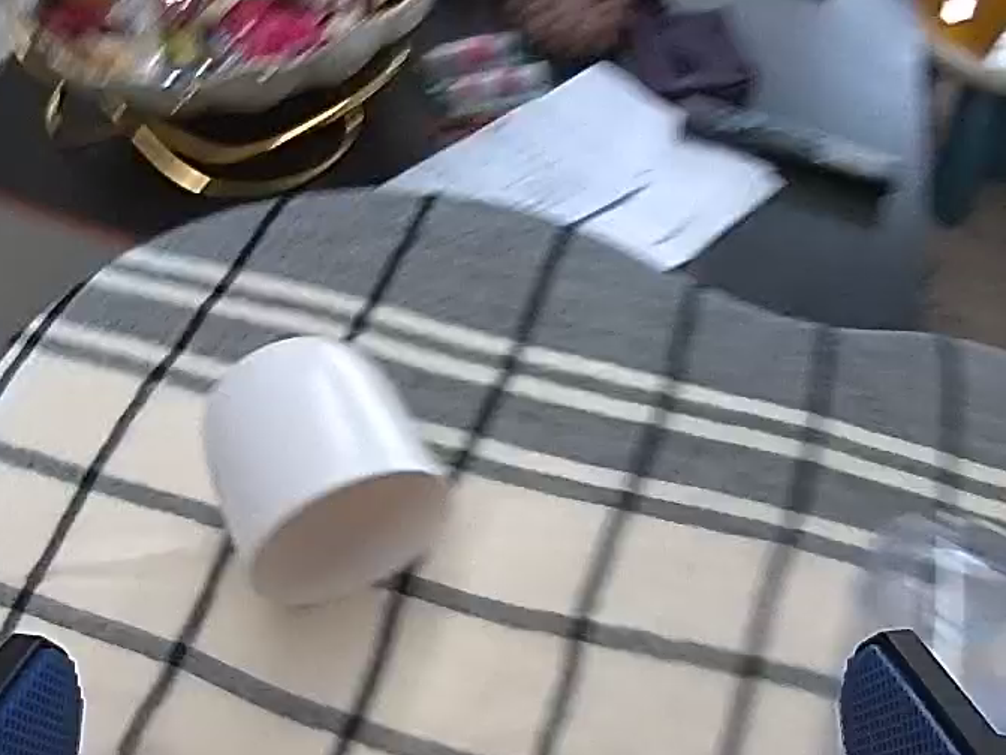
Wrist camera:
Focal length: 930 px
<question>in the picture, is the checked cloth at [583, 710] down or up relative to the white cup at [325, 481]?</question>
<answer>down</answer>
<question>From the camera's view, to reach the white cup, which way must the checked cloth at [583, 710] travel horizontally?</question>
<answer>left</answer>
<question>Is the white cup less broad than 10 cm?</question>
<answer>Yes.</answer>
